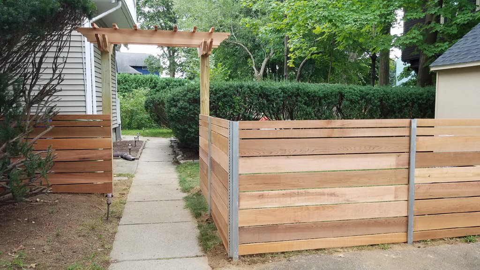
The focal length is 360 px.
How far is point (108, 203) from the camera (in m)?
4.656
